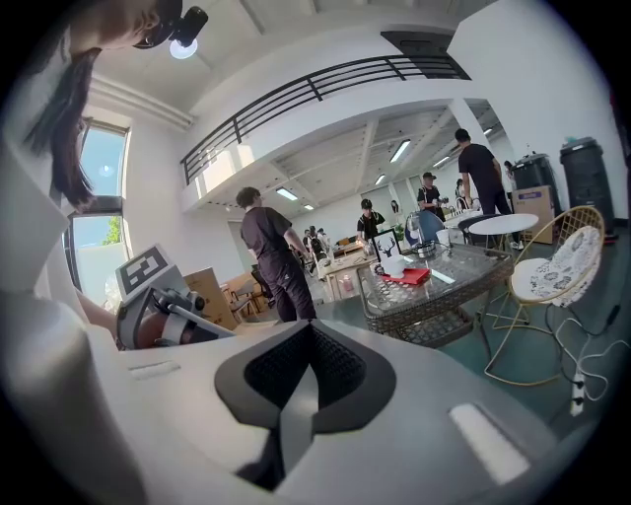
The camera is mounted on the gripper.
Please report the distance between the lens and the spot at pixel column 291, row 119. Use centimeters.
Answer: 177.4 centimeters
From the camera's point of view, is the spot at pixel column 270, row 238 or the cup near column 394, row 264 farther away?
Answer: the spot at pixel column 270, row 238
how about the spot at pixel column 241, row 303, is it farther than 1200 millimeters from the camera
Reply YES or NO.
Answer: YES
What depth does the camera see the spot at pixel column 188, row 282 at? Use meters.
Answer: 1.345 meters
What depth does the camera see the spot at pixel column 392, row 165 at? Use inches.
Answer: 163.5 inches
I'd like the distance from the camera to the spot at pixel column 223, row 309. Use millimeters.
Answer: 1632 millimeters
